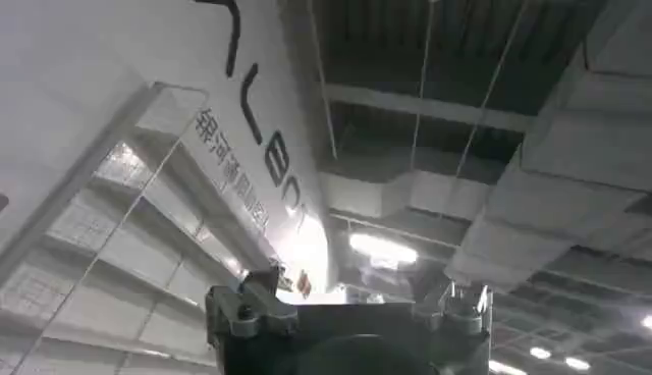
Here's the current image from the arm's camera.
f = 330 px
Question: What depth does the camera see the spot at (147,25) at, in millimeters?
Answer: Somewhere near 1511 millimeters.

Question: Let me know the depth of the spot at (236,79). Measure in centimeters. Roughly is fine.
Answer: It's roughly 216 centimeters from the lens.

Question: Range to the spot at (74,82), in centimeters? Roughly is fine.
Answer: I'd say 128 centimeters.

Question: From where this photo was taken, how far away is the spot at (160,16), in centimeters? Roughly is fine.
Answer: Looks like 156 centimeters.

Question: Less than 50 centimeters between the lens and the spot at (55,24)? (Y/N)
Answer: N

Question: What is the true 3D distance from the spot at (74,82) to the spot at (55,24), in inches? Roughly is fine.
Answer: Somewhere around 8 inches.

